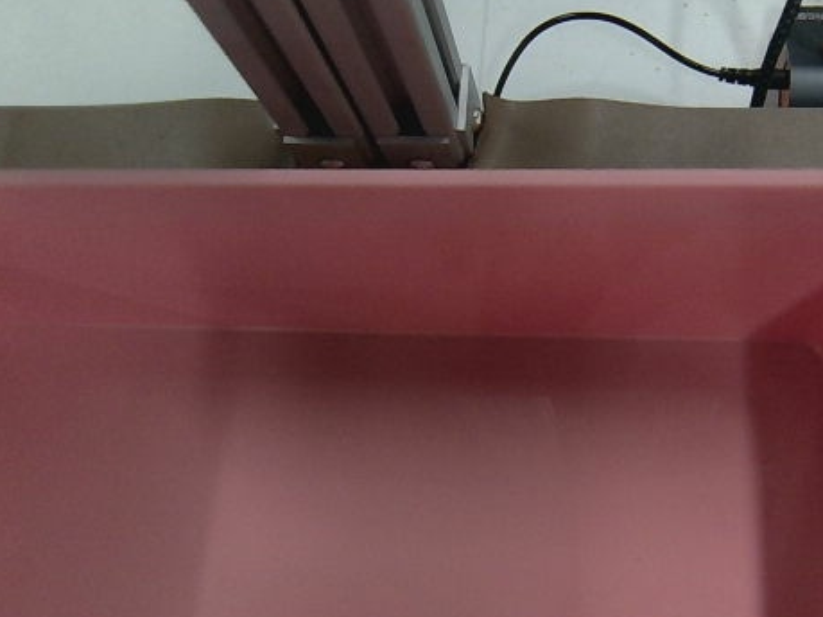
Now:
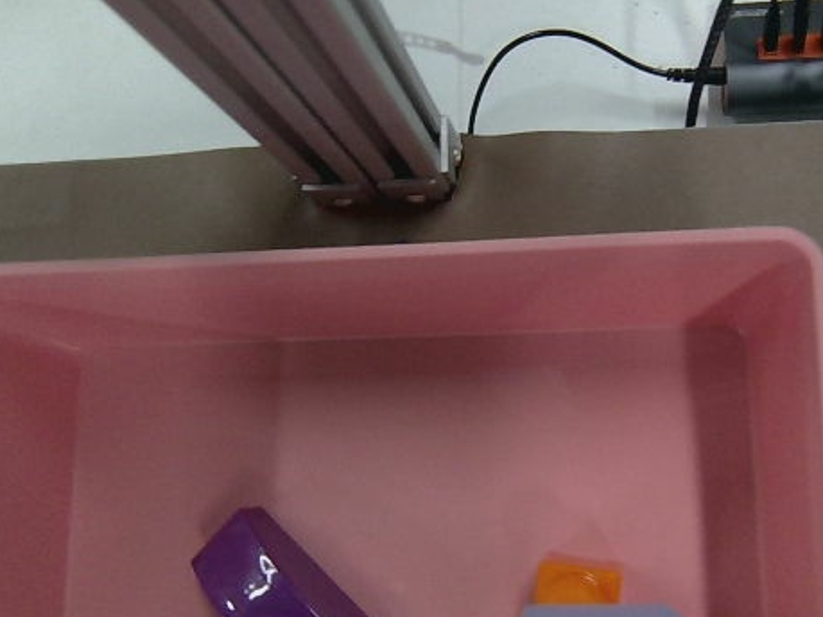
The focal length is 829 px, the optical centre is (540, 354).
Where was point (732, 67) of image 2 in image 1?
[796, 69]
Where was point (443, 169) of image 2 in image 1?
[460, 127]
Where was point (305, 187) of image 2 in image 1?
[287, 139]
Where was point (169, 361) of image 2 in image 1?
[96, 346]
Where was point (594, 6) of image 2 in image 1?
[637, 4]
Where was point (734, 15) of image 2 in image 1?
[799, 17]
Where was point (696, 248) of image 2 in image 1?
[804, 197]
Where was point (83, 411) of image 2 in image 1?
out of view
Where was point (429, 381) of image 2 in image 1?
[420, 390]
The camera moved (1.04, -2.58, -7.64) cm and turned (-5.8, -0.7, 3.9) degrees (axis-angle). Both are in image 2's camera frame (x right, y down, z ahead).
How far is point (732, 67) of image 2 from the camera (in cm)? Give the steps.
In image 1: (796, 69)
Lens distortion: small
With the camera's turn undone = (796, 69) rotated by (5.8, 0.7, -3.9) degrees = (794, -48)
Shift in y = -48 − 67 = -115 px
Pixels from centre = -48 − 354 = -402 px
Depth = (focal length × move down − pixels from centre × move ahead) ÷ shift = (829 × (-2.58) − (-402) × (-7.64)) ÷ (-115) = (-2138.82 − 3071.28) ÷ (-115) = -5210.1 ÷ (-115) = 45.3 cm
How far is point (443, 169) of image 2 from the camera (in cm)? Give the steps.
In image 1: (460, 127)
Lens distortion: small
With the camera's turn undone = (460, 127) rotated by (5.8, 0.7, -3.9) degrees = (449, 40)
Shift in y = 40 − 169 = -129 px
Pixels from centre = 40 − 354 = -314 px
Depth = (focal length × move down − pixels from centre × move ahead) ÷ shift = (829 × (-2.58) − (-314) × (-7.64)) ÷ (-129) = (-2138.82 − 2398.96) ÷ (-129) = -4537.78 ÷ (-129) = 35.2 cm
